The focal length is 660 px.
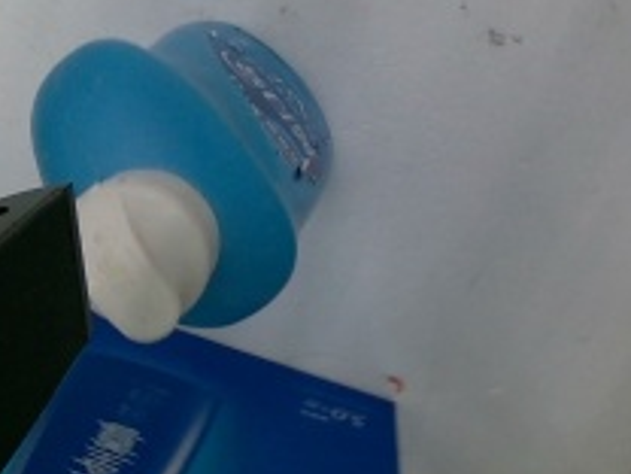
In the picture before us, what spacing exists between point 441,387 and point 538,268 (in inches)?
3.32

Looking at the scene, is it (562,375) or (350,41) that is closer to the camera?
(350,41)

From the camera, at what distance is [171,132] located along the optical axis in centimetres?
15.9

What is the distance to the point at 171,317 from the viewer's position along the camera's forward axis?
0.135 m

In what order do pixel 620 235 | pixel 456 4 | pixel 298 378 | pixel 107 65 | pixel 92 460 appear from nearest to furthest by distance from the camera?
pixel 107 65 → pixel 92 460 → pixel 456 4 → pixel 620 235 → pixel 298 378

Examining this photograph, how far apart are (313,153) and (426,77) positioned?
79mm

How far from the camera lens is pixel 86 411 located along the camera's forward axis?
27.7 centimetres

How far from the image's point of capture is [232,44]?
0.850ft

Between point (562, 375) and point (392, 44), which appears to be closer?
point (392, 44)

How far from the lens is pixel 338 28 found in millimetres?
303

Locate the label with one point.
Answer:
(271, 110)

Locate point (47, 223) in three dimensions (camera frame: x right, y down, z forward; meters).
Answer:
(-0.036, -0.002, 0.089)

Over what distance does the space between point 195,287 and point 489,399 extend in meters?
0.267

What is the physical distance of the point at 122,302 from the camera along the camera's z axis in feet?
0.439

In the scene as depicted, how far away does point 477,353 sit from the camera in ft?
1.165

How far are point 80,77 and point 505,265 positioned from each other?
239 millimetres

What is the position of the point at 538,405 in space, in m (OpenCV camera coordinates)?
(0.123, 0.092, 0.364)

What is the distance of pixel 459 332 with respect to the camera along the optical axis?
13.84 inches

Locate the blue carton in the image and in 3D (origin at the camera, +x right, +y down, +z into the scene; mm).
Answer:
(195, 448), at (-49, 87, 281)
